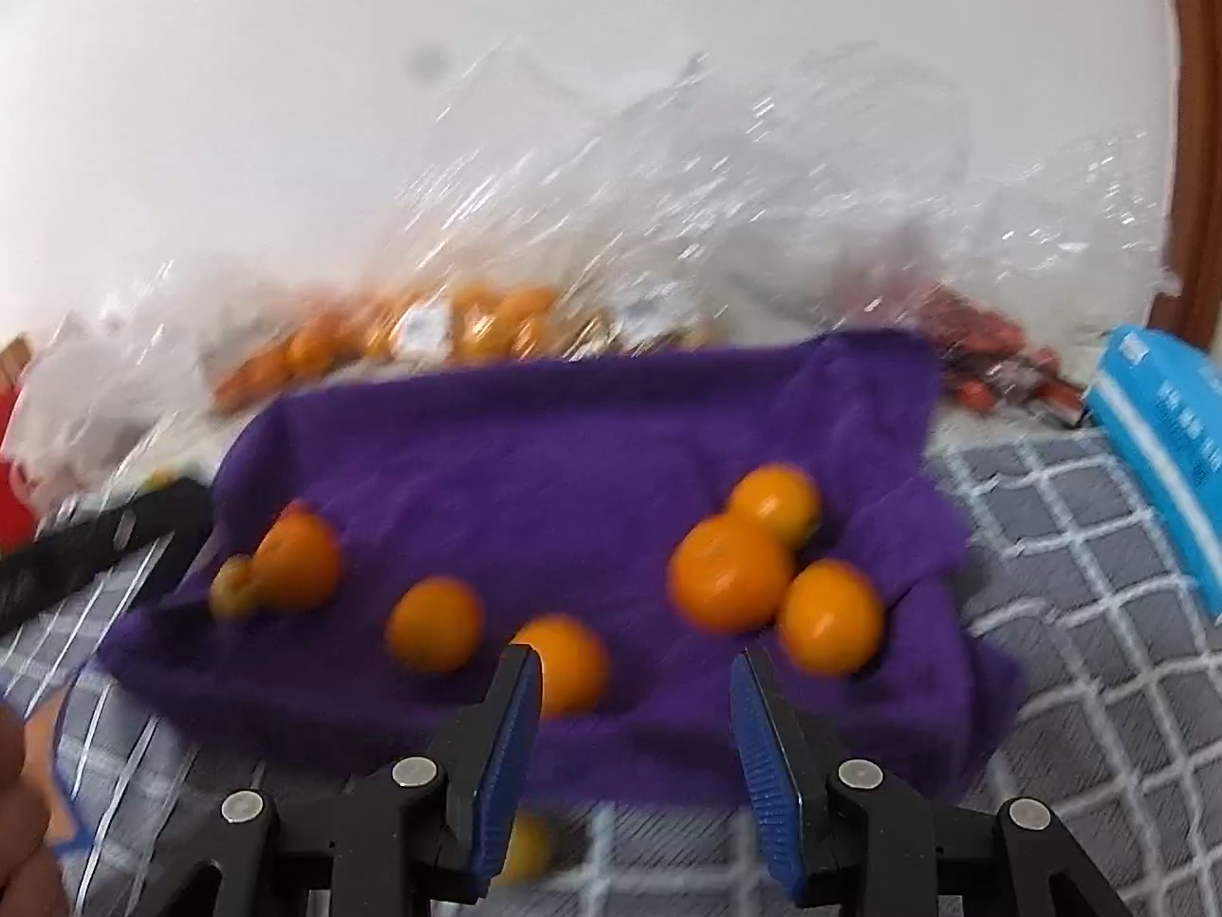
(1) To keep a tool well away from the orange @ (730,572), on which side of the small fruit @ (435,624) should it wait, left or right in the image?
Options: right | left
Solution: left
(2) Which way would you flick the orange @ (730,572), left or right from the camera's view, to widen its gap to the small fruit @ (435,624)?
Options: right | left
Solution: right
